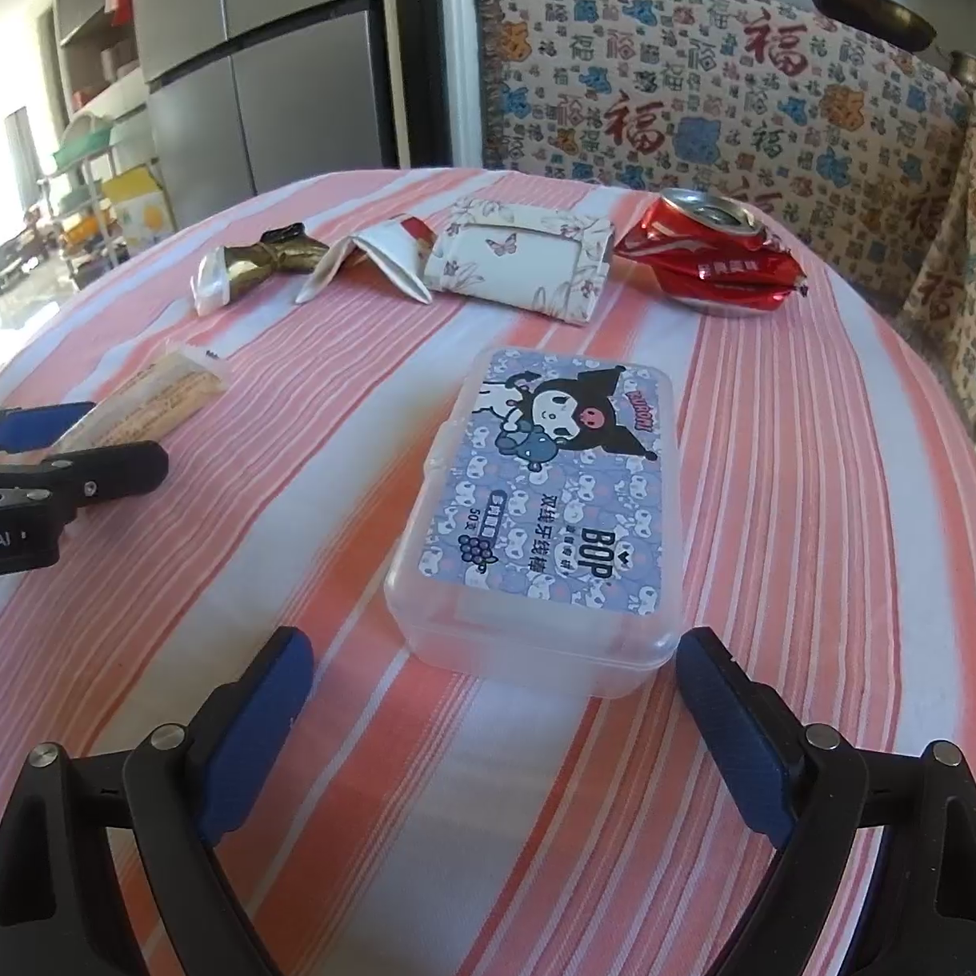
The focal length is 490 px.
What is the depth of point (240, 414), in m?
0.17
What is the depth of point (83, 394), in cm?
19.7
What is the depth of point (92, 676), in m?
0.10
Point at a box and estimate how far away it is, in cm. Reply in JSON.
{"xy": [538, 558], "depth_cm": 9.5}
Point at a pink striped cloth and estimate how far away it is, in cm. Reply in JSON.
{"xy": [445, 839], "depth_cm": 8.5}
